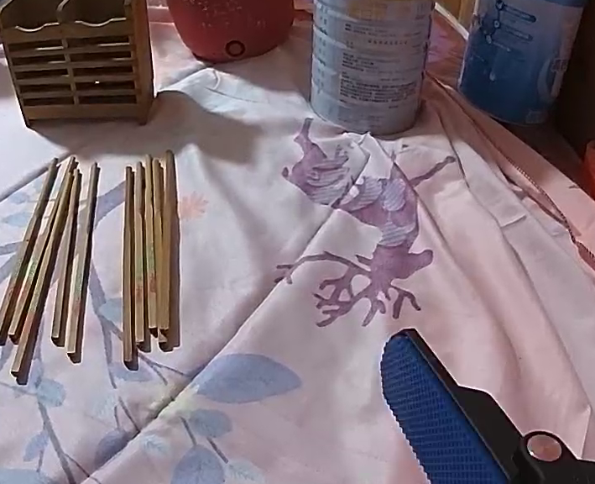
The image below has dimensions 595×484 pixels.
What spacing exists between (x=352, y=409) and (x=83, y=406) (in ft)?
0.537

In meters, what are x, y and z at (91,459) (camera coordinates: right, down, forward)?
(-0.109, 0.127, 0.259)

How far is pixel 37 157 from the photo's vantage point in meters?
0.462

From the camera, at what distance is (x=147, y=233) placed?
398mm

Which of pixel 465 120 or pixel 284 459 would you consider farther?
pixel 465 120

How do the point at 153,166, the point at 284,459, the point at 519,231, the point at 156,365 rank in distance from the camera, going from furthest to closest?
the point at 153,166
the point at 519,231
the point at 156,365
the point at 284,459

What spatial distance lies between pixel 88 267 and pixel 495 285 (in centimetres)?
30.7

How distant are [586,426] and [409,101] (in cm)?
35.4

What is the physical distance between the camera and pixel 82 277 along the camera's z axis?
0.356m

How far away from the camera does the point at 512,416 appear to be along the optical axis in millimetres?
294

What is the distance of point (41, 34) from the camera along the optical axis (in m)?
0.428

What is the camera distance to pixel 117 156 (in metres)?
0.470

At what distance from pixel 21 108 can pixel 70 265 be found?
234 mm

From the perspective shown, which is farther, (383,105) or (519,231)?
(383,105)

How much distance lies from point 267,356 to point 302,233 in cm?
12.0

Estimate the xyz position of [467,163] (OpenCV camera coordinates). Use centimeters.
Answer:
(16.4, -6.9, 47.0)

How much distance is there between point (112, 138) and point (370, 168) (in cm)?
25.7

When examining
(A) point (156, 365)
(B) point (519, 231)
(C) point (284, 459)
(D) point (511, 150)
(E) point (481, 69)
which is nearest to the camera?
(C) point (284, 459)

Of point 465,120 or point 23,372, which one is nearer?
point 23,372

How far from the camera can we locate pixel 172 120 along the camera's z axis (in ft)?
1.688

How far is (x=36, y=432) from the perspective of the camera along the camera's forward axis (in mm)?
267

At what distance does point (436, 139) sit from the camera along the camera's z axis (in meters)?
0.497

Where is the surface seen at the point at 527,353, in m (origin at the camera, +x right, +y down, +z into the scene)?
(0.161, 0.077, 0.326)
